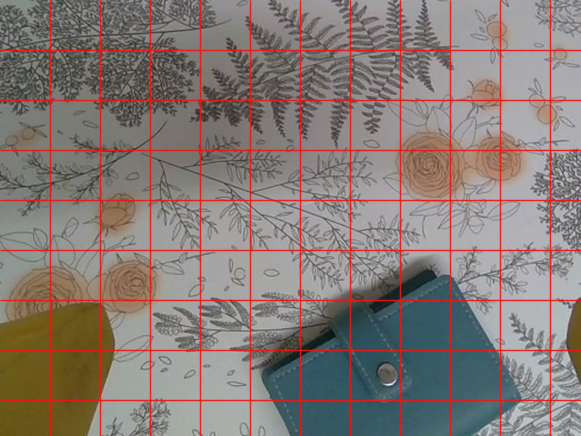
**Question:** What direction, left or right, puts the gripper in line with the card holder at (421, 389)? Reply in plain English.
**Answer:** Compared with the jaws, the card holder at (421, 389) is off to the right.

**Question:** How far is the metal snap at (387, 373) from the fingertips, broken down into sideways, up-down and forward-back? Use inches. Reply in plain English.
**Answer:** To land the fingertips on the metal snap at (387, 373), translate the gripper 1.0 inches right, 4.5 inches down and 3.0 inches forward.

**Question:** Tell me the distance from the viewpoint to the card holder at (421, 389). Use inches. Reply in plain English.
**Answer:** The distance from the camera to the card holder at (421, 389) is 8.5 inches.

